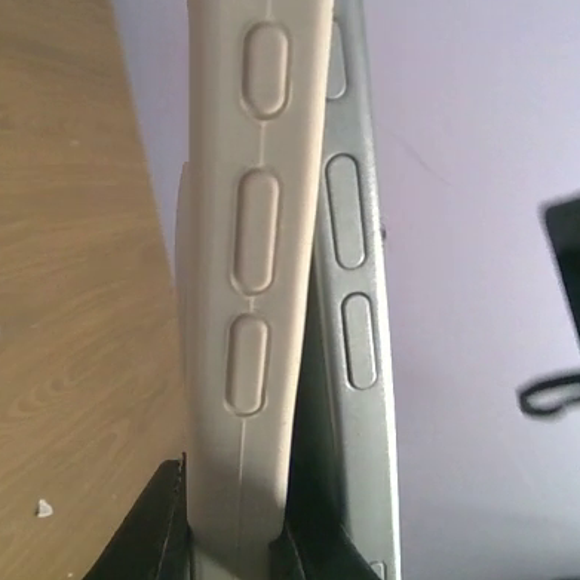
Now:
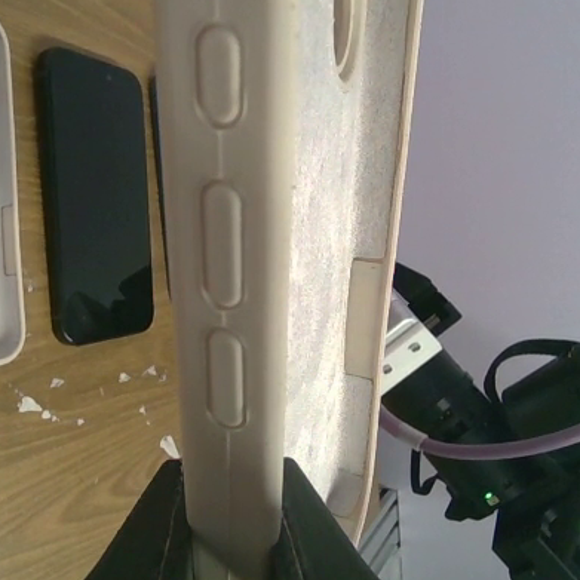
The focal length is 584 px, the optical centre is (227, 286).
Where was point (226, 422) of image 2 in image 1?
moved
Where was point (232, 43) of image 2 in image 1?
moved
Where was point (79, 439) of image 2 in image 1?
out of view
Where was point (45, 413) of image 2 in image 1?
out of view
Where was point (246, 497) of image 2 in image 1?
on the gripper
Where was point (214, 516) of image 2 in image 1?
on the gripper
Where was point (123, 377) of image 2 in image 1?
out of view
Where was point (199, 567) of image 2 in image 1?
on the gripper
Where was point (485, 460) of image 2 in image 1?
hidden
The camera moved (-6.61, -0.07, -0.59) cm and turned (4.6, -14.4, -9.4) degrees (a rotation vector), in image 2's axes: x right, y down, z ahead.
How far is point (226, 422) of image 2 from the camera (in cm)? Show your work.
Same point in image 1: it moved, so can't triangulate
Depth by eye ≈ 6.4 cm
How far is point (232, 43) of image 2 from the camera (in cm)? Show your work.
Same point in image 1: it moved, so can't triangulate
Depth by eye ≈ 4.7 cm
